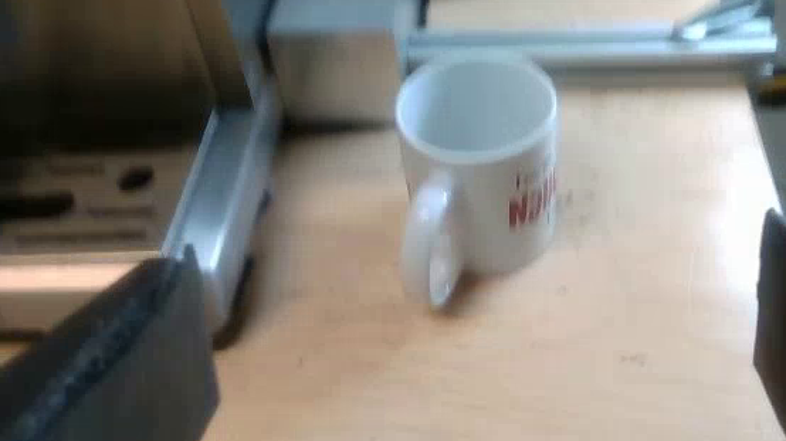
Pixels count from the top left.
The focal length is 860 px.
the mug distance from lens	0.40 m
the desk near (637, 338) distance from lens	0.43 m
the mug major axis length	0.12 m
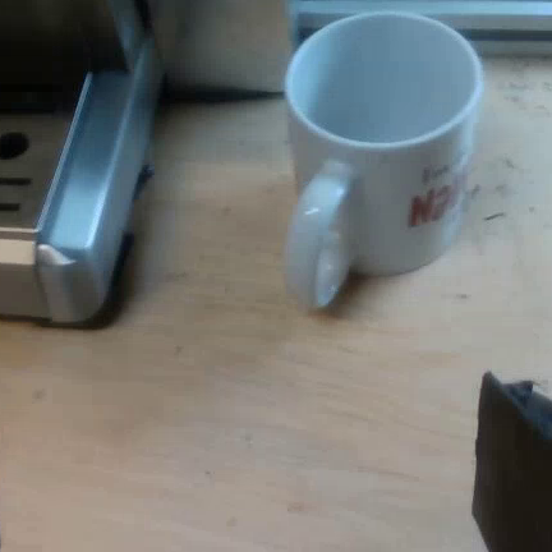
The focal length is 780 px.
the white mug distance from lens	0.31 m
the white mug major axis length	0.12 m
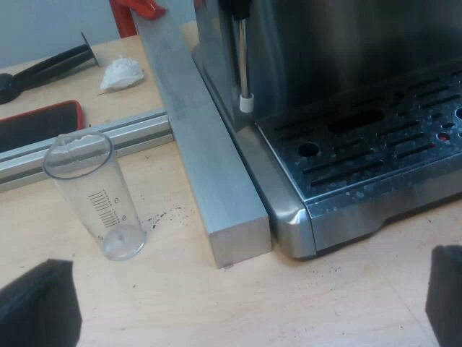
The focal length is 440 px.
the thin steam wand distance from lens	0.38 m
